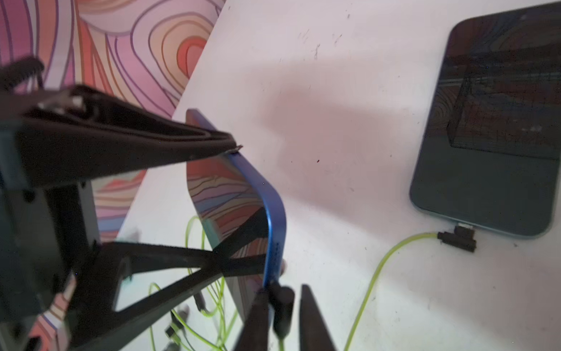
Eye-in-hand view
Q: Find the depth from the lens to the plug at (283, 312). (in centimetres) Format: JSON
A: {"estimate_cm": 9.5}
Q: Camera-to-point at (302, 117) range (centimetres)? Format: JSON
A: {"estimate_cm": 27.1}
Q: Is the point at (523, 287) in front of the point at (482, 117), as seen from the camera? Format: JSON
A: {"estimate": true}
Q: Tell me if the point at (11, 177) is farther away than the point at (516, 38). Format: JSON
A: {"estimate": false}
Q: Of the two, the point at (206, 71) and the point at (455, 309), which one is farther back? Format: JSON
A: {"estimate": "point at (206, 71)"}
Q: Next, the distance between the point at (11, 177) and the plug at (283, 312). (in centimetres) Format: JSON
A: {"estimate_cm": 9.7}
